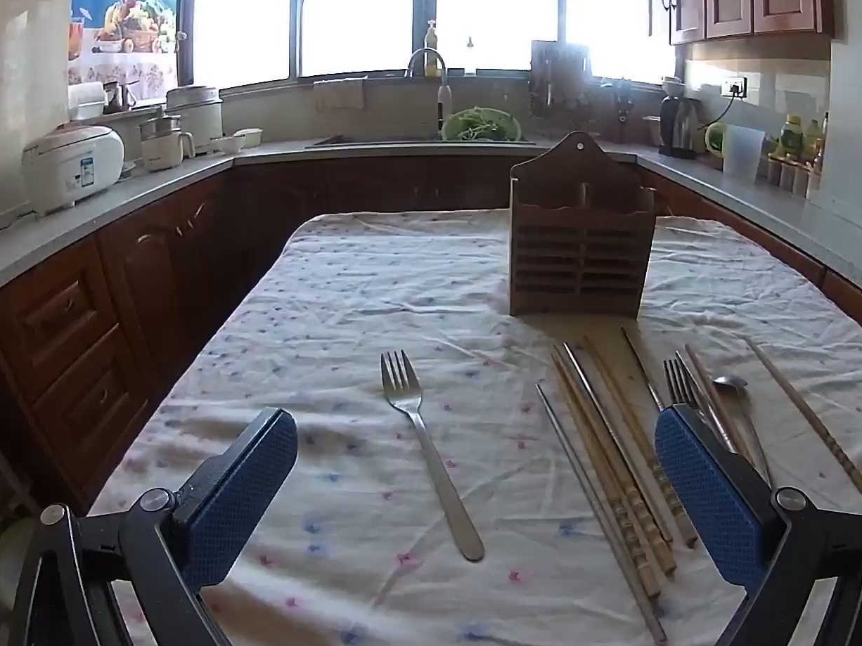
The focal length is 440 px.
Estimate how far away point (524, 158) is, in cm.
137.6
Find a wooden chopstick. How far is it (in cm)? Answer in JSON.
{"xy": [816, 423], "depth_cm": 26.2}
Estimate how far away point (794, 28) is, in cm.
76.1
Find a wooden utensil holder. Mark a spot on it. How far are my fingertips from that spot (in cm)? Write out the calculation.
Where the fingertips would meet: at (472, 396), depth ≈ 13.1 cm
Wooden utensil holder: at (582, 214), depth ≈ 40.2 cm
Forward = object depth − fingertip depth = 40.2 − 13.1 = 27.1 cm
Right of the fingertips ≈ 10.4 cm
Down from the fingertips ≈ -10.1 cm
Distance = √(forward² + right² + down²) = √(27.1² + 10.4² + (-10.1)²) = 30.7 cm
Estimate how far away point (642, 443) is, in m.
0.273
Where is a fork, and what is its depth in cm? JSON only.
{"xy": [398, 379], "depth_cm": 33.6}
